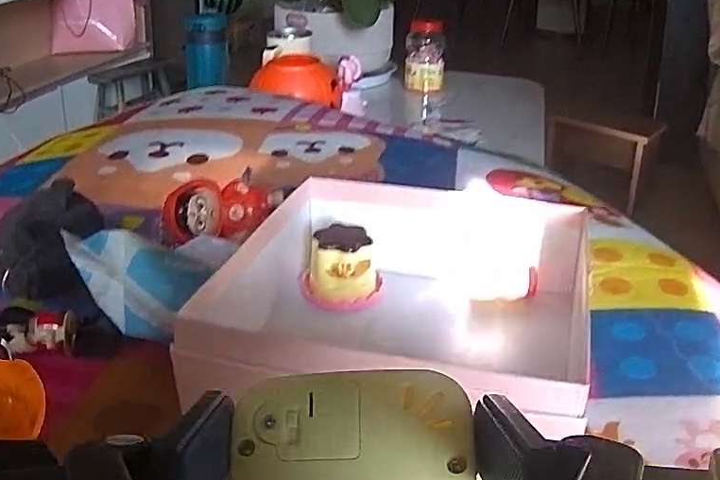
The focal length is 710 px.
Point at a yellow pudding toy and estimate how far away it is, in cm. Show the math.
Position in the image: (340, 265)
Edge pixels: (342, 223), (342, 309)
Size in the image = 309 − 223 = 86 px
True size ≈ 5.7 cm
Depth = focal length × true size ÷ size in the image = 710 × 5.7 ÷ 86 = 47.1 cm
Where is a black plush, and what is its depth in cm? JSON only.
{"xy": [41, 236], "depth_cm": 44.1}
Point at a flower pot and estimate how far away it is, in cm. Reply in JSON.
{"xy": [334, 19], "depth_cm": 132.7}
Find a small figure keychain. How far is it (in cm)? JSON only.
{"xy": [36, 331], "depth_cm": 39.5}
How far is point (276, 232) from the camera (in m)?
0.429
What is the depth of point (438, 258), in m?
0.481
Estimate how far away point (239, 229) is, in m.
0.526
